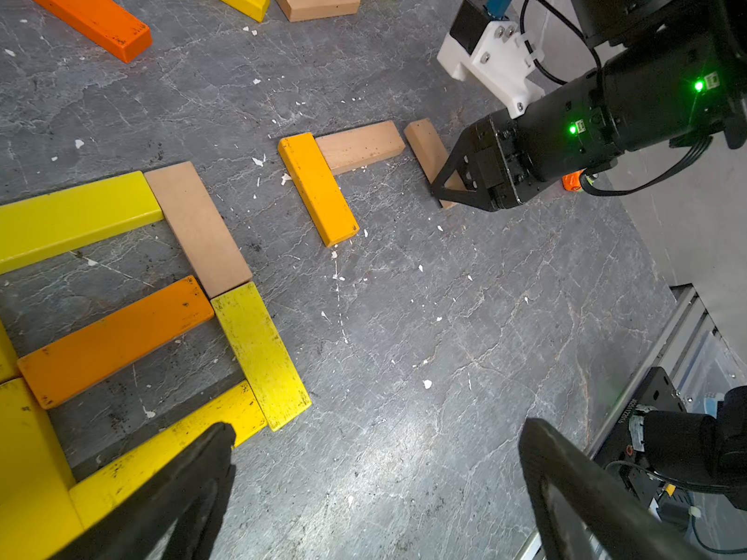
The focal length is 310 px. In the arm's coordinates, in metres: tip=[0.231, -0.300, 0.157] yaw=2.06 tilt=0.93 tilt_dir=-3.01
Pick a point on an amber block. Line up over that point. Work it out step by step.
Amber block: pixel (317, 189)
Going straight down, the gripper lands at: (295, 422)
Error right in the image ~ 0.002 m
Error up in the image ~ 0.162 m
Image right, in the arm's axes = (cos(yaw), sin(yaw)) = (cos(2.06), sin(2.06)) = (-0.470, 0.883)
Image up, in the arm's axes = (-sin(yaw), cos(yaw)) = (-0.883, -0.470)
Move = error right * image right + error up * image up = 0.002 * (-0.470, 0.883) + 0.162 * (-0.883, -0.470) = (-0.144, -0.074) m
New position = tip + move = (0.231, -0.300) + (-0.144, -0.074) = (0.087, -0.374) m
Length of the move = sqrt((-0.144)**2 + (-0.074)**2) = 0.162 m
Lined up before the move (within 0.02 m)? 0.162 >= 0.02, so no
